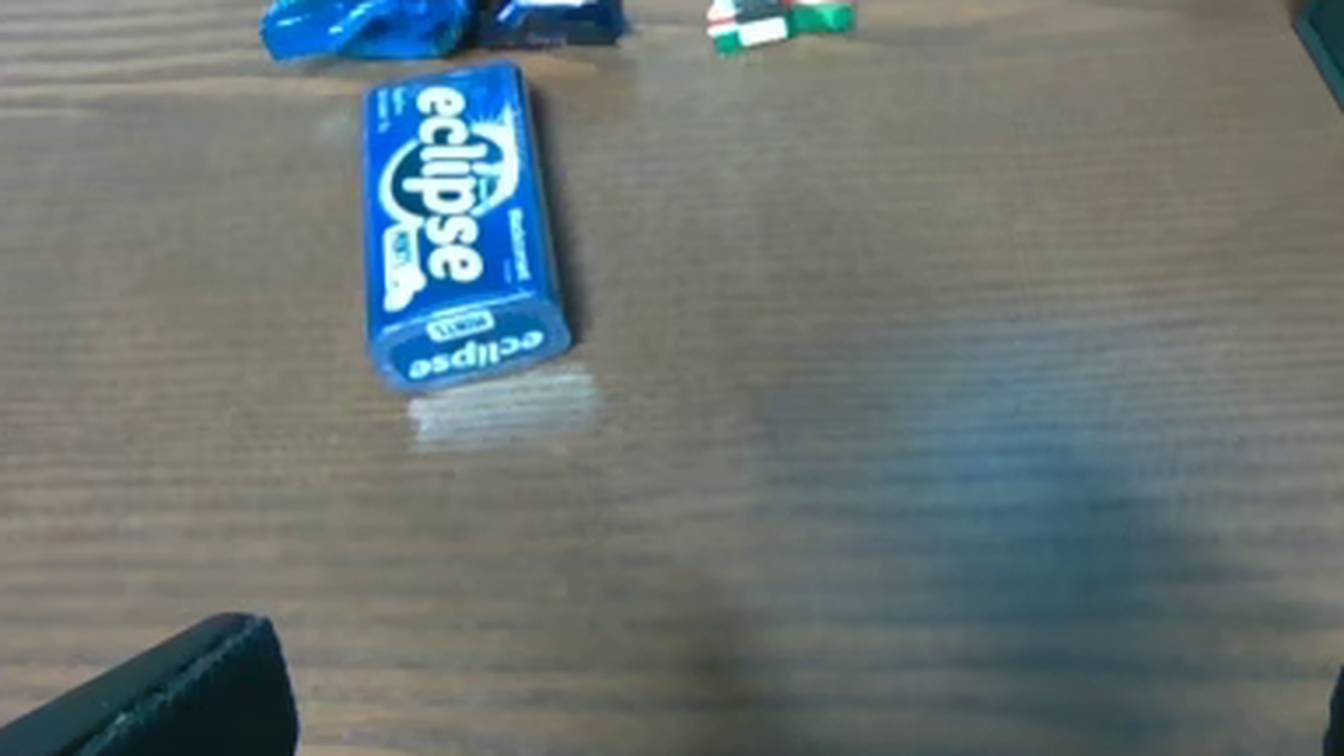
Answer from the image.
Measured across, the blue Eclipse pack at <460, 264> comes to 4 centimetres.
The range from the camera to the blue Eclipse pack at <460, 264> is 24 centimetres.
